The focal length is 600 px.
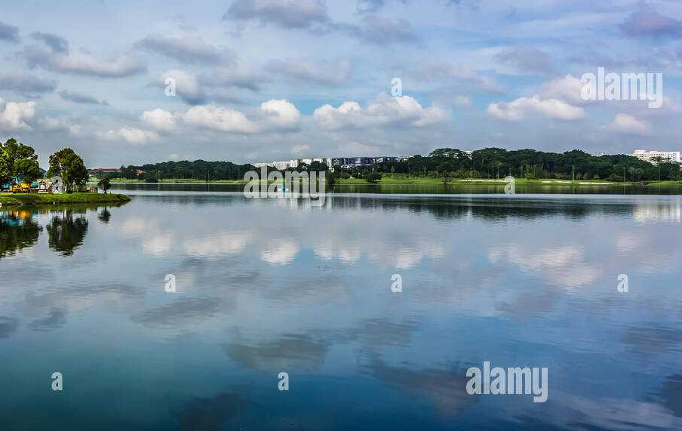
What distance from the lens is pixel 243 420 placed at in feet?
39.5

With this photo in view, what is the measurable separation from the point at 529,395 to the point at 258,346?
7.44 meters

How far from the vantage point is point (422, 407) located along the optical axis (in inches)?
518

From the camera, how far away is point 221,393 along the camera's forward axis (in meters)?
13.5

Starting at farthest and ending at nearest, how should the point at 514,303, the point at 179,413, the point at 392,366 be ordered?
the point at 514,303
the point at 392,366
the point at 179,413

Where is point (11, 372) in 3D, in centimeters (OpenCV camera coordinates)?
(-836, 399, 1452)

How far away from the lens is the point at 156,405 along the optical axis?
12.7 meters

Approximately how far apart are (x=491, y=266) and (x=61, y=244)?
97.2 feet

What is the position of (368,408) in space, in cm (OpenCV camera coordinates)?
(57, 414, 1295)

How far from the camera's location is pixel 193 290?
2601cm

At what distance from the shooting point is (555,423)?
12.6 metres

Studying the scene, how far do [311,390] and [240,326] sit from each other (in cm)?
644

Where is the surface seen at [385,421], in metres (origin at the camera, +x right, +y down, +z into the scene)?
(0.89, 4.18, 12.29)

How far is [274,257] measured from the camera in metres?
36.5

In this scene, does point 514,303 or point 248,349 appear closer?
point 248,349

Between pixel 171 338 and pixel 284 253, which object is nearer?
pixel 171 338

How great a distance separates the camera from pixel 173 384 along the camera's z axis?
14023 mm

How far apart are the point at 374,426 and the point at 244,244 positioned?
32133 millimetres

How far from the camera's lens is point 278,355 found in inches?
655

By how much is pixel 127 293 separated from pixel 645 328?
19671mm

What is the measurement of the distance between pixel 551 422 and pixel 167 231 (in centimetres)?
4569

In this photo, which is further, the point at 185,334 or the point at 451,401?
the point at 185,334

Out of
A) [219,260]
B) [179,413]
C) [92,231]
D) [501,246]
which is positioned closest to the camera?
[179,413]
